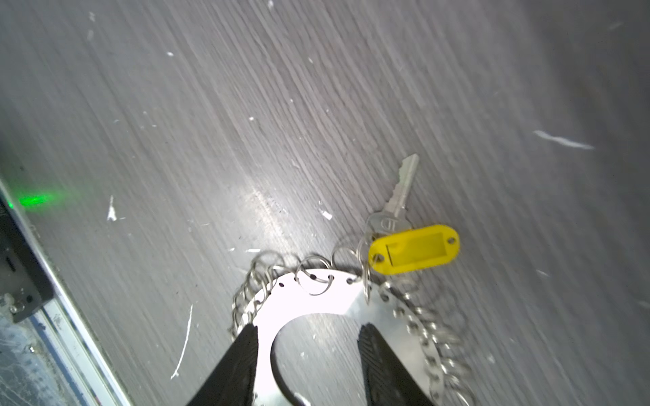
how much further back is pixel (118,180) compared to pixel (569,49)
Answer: 7.8 centimetres farther.
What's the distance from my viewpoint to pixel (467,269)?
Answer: About 12.5 centimetres from the camera.
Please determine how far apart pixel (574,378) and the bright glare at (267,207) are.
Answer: Somewhere around 19.1 centimetres.
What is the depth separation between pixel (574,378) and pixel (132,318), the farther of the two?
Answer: Close to 8.0 centimetres.
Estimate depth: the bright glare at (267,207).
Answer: It's 14.9 centimetres away.
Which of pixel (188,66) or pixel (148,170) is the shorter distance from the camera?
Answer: Pixel (188,66) is closest.
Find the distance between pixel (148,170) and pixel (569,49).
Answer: roughly 24.6 centimetres
